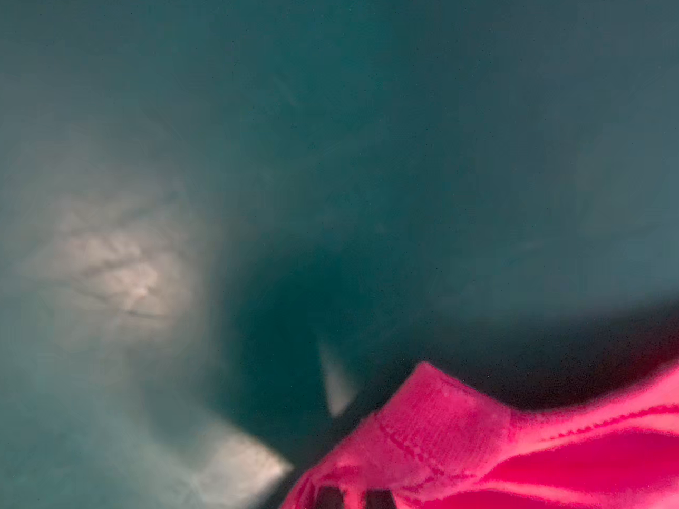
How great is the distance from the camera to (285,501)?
0.310ft

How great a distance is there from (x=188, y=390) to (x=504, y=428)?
0.08 m

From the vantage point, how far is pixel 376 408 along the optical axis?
88mm

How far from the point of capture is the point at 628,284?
85mm

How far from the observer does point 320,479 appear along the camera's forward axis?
88mm

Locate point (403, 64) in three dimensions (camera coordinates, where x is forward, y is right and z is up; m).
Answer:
(0.063, 0.011, 0.030)

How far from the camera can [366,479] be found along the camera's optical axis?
84mm

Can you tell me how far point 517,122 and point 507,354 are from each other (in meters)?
0.05

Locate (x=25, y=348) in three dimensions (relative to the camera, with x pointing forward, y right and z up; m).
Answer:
(0.072, -0.063, -0.018)

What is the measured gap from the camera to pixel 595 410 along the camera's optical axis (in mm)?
91

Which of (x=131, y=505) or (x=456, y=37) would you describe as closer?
(x=456, y=37)

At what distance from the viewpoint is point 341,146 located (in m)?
0.07

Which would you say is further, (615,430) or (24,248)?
(615,430)

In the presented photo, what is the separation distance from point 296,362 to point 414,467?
0.04 metres

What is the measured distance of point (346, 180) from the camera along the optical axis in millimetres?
68

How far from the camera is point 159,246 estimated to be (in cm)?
6.8

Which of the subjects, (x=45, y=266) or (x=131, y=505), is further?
(x=131, y=505)

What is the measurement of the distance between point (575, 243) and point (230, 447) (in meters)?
0.09

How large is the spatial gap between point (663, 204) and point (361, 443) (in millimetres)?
88

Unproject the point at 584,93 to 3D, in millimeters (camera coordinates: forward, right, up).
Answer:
(68, 47, 29)
